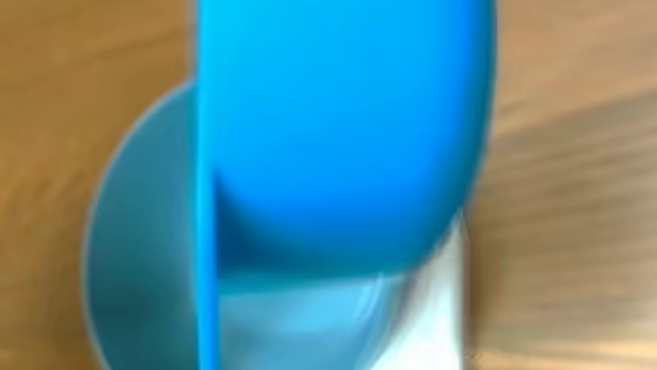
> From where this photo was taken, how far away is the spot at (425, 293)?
~35.8cm
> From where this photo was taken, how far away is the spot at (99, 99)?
~51.7cm
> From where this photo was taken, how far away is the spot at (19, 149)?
~54.6cm
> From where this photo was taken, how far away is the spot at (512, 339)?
~36.0cm
